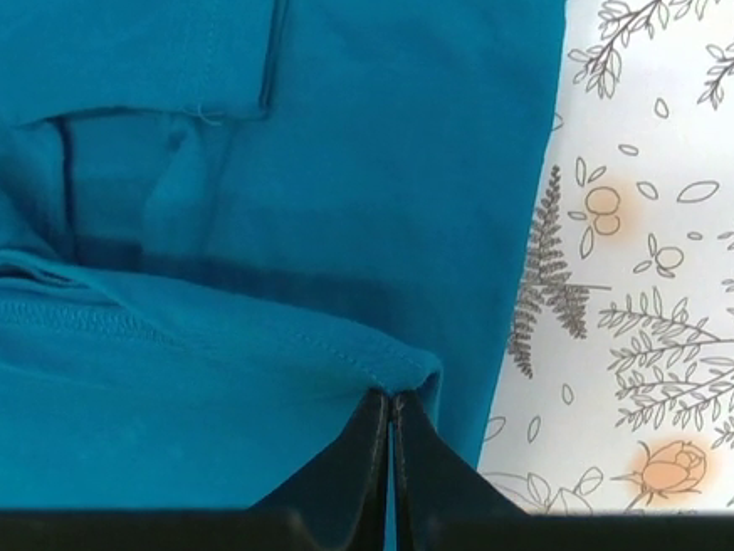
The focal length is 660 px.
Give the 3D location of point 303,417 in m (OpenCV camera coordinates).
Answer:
(-0.017, 0.039, 0.180)

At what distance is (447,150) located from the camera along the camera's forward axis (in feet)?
0.583

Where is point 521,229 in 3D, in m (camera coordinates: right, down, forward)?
(0.042, -0.012, 0.178)

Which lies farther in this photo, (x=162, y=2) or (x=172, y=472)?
(x=172, y=472)

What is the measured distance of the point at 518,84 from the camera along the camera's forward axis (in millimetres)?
170

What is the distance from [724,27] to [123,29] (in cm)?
15.3

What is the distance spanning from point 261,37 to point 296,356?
8.2 cm

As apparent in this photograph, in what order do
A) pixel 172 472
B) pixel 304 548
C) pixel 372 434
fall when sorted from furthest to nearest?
pixel 172 472
pixel 372 434
pixel 304 548

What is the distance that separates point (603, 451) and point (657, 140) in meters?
0.091

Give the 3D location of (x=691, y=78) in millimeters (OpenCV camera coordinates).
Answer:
(83, -50, 167)

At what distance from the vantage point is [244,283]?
19.5 centimetres

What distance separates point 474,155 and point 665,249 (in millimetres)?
59

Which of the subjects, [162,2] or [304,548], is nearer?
[304,548]

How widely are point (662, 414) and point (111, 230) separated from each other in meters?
0.171

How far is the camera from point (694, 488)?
7.47 inches

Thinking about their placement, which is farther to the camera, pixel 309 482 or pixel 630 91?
pixel 630 91

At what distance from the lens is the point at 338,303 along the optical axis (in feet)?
0.626

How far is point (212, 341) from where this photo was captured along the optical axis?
0.169m

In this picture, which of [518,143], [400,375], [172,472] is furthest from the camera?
[172,472]

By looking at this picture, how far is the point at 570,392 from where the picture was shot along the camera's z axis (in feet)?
0.628

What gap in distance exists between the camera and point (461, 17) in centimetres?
16.7

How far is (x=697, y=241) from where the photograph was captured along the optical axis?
0.574 feet

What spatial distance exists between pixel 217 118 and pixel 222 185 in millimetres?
19
